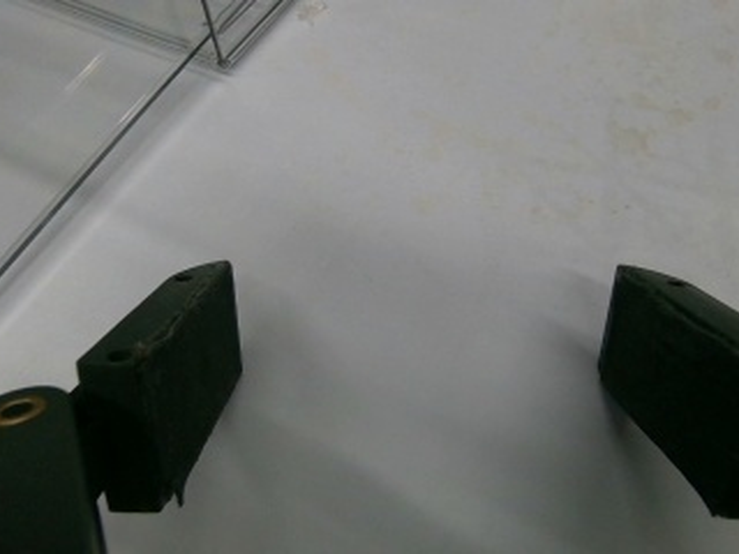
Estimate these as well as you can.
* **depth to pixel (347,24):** 157 millimetres
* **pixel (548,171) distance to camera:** 131 millimetres
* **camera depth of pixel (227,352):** 87 millimetres
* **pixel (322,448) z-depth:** 86 millimetres
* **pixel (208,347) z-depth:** 80 millimetres
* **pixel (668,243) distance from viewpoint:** 115 millimetres
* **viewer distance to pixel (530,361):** 108 millimetres
